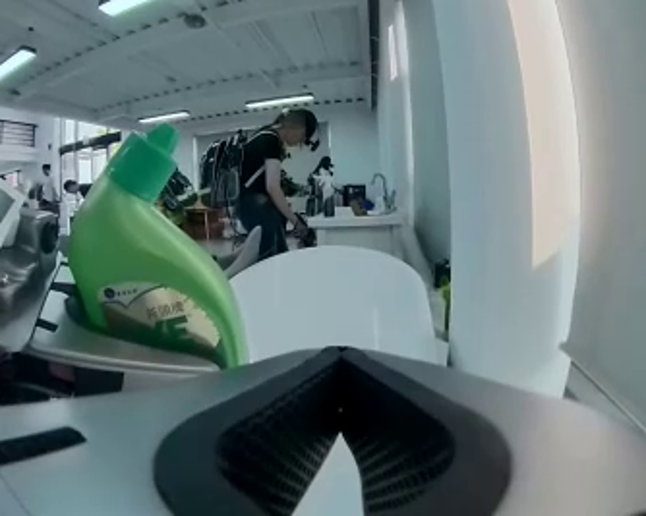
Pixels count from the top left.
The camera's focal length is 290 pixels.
closer to camera: pixel (151,242) or pixel (339,60)?
Pixel (151,242).
Which is nearer to the camera, would you say: the bottle at (147,283) or pixel (331,6)?
The bottle at (147,283).
Determine whether pixel (490,244) is positioned at a distance of less than 26 cm from the camera.
No.
Between pixel (207,124) and pixel (428,4), which is at greater depth?
Pixel (207,124).
Camera-to-pixel (440,157) range (cm)?
130.4 cm.
What distance separates pixel (151,242) from pixel (339,60) (cm)?
420.9 cm.
